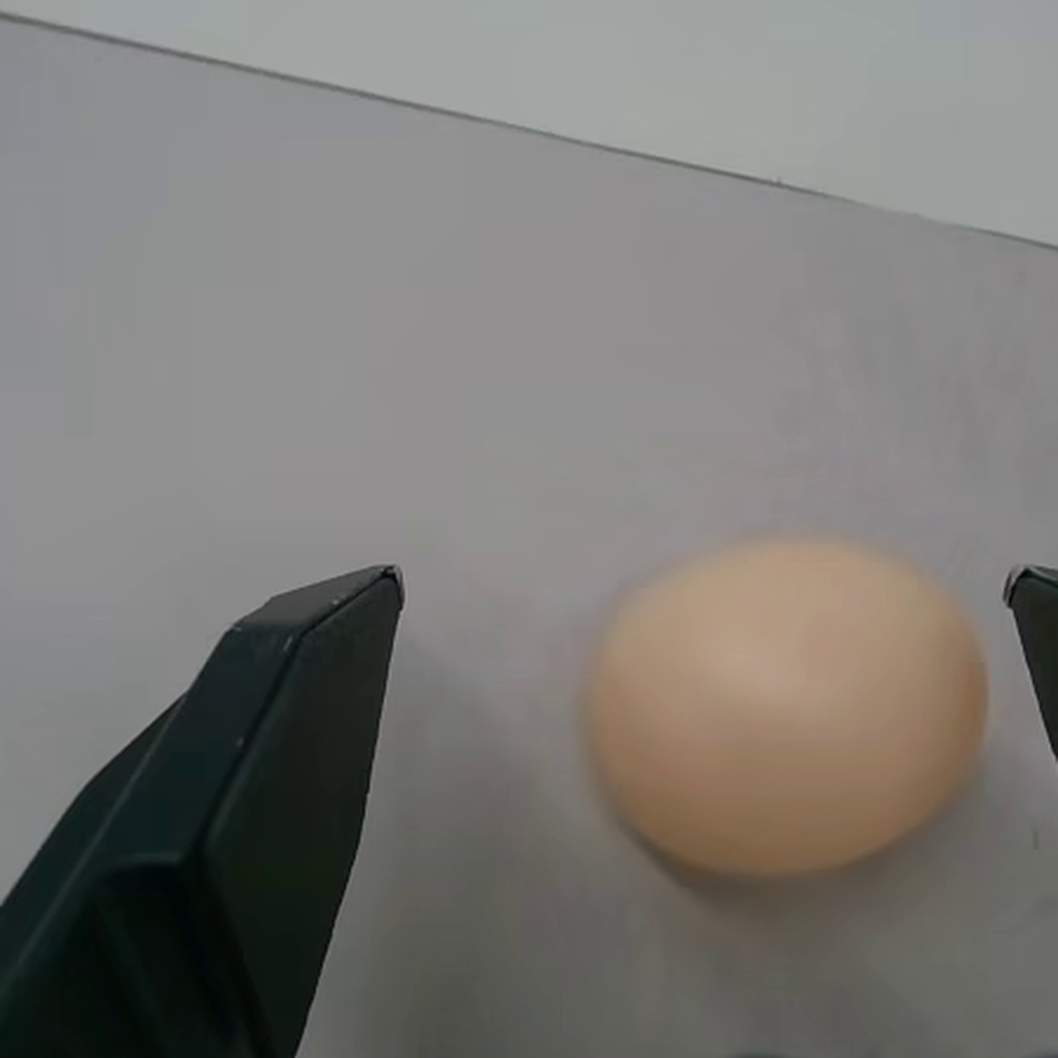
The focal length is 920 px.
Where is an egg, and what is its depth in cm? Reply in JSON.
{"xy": [787, 691], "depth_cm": 9.2}
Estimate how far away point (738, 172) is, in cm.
19.2
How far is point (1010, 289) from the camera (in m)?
0.185
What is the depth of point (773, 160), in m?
0.196
